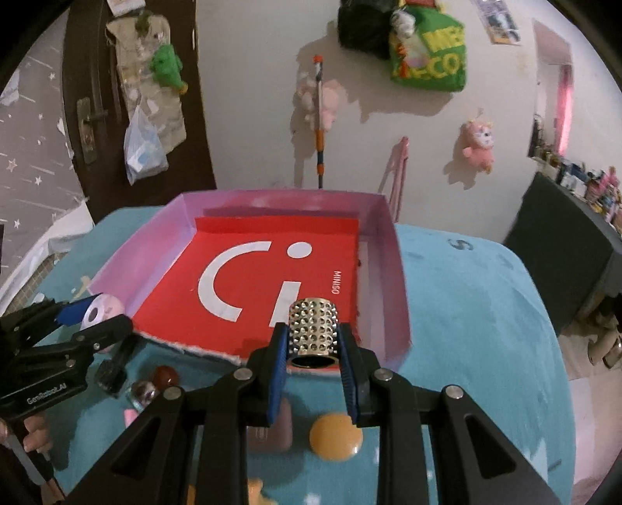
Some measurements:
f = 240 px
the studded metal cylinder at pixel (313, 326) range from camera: 114 millimeters
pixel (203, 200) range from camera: 336 millimeters
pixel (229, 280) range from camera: 280 millimeters
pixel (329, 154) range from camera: 1085 millimeters
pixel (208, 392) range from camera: 68 millimeters
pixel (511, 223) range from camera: 1004 millimeters
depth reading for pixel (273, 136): 1082 millimeters
